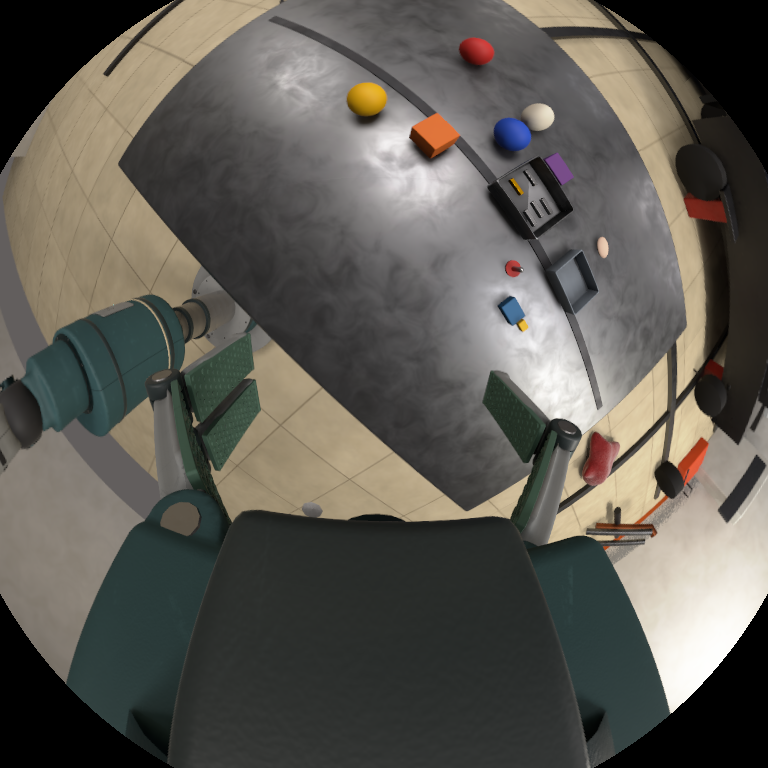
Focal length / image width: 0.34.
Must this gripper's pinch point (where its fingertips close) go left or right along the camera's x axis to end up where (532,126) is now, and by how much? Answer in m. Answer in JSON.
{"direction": "right", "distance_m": 0.274}

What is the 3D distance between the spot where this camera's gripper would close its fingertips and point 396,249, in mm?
314

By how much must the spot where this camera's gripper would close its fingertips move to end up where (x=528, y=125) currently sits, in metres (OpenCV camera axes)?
(0.268, -0.461, 0.079)

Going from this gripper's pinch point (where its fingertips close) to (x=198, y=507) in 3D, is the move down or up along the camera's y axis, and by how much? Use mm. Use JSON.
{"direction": "down", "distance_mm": 29}

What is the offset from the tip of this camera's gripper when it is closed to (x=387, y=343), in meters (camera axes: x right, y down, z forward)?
(0.015, -0.071, 0.298)

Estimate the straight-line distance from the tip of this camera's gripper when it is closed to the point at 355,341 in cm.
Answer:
30.7

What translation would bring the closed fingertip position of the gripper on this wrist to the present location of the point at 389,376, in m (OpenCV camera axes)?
(0.019, -0.012, 0.328)

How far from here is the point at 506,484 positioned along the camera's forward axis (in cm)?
66.3

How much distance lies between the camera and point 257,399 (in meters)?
0.176

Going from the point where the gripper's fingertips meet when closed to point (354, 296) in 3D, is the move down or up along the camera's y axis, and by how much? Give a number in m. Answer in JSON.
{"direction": "up", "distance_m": 0.147}

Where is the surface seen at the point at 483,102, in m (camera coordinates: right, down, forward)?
(0.180, -0.510, 0.254)

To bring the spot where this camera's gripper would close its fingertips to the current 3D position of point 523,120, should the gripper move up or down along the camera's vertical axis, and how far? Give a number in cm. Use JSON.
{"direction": "up", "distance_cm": 47.0}

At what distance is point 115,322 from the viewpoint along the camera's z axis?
1.239ft

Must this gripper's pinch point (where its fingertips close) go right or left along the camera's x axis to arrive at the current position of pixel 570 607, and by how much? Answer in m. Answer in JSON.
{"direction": "right", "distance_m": 0.041}

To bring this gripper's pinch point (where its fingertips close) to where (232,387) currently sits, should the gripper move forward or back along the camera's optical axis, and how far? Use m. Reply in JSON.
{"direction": "back", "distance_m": 0.037}

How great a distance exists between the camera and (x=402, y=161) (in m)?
0.325

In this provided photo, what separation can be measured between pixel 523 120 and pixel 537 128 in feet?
0.096

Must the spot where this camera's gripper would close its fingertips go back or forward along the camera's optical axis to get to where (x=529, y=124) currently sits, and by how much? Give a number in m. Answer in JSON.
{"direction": "forward", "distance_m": 0.076}
